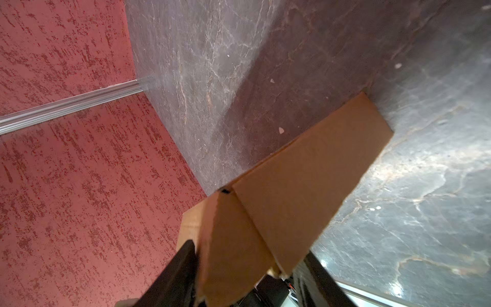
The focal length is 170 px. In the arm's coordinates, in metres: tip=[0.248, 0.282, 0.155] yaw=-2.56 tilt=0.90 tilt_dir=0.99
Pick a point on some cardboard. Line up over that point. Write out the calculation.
Cardboard: at (277, 236)
Where the gripper would land: (354, 131)
Error right in the image ≈ 0.013 m, ignoring height (the point only appears left of the landing spot because of the viewpoint)
Error up in the image ≈ 0.024 m, ignoring height (the point only appears below the landing spot because of the viewpoint)
Image right, in the arm's axes = (cos(yaw), sin(yaw)) = (cos(-2.56), sin(-2.56)) = (-0.836, -0.549)
Image up, in the arm's axes = (-sin(yaw), cos(yaw)) = (0.549, -0.836)
Move = error right × image right + error up × image up = 0.013 × (-0.836, -0.549) + 0.024 × (0.549, -0.836) = (0.002, -0.027) m
Target = tip + move = (0.248, 0.282) + (0.002, -0.027) = (0.250, 0.255) m
Distance to move = √(0.002² + (-0.027)²) = 0.027 m
Lined up to begin with (within 0.02 m)? 0.027 ≥ 0.02, so no
